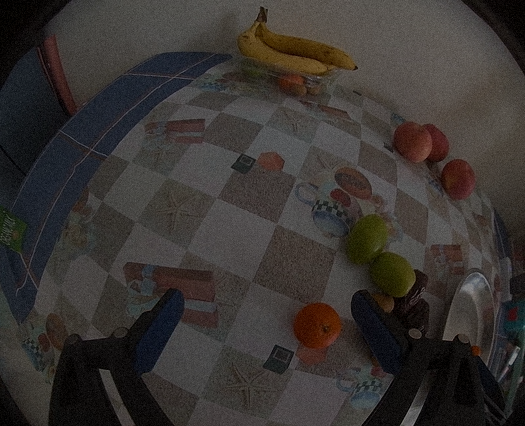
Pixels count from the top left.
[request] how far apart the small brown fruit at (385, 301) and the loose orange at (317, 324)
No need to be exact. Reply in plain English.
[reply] approx 81 mm
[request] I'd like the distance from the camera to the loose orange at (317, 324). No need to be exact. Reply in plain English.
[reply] It's 137 mm away.
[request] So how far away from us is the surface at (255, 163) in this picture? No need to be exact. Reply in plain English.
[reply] It's 219 mm away.
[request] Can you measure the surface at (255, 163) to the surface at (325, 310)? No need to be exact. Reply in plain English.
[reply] About 168 mm.
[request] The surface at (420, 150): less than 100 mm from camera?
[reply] nope
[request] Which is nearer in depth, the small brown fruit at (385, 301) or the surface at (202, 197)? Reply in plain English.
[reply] That would be the small brown fruit at (385, 301).
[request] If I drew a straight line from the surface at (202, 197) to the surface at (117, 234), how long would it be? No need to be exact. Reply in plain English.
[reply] I get 103 mm.
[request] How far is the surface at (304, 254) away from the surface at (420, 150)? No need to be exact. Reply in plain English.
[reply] I'd say 265 mm.
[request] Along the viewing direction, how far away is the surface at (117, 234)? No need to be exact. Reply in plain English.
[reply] 170 mm or so.
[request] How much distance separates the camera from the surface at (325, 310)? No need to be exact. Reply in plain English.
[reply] I'd say 146 mm.
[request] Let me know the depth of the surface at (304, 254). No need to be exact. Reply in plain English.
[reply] It's about 190 mm away.
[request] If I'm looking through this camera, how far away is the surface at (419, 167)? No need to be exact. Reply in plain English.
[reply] 272 mm or so.
